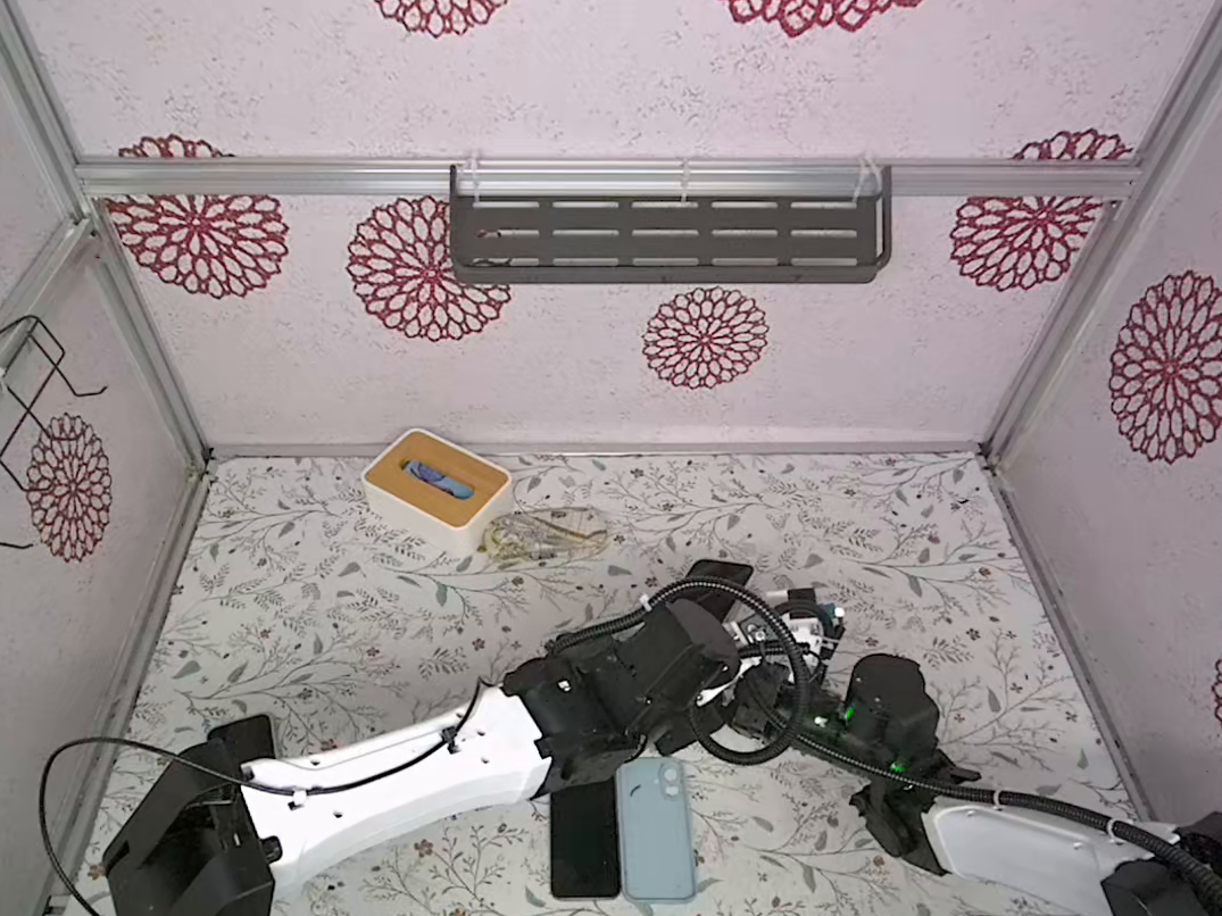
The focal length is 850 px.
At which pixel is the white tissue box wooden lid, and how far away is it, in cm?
(445, 497), 110.6 cm
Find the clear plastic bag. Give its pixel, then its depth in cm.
(525, 538), 110.0 cm
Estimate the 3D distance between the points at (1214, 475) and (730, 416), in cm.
58.1
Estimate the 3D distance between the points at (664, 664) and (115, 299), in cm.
85.4
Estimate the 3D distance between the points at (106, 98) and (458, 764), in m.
0.81
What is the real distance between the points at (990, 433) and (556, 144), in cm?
77.5
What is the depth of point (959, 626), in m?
1.05
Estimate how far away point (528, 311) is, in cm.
110.7
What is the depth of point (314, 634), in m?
1.04
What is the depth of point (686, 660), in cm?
57.7
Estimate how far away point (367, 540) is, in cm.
113.0
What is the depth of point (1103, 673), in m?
1.05
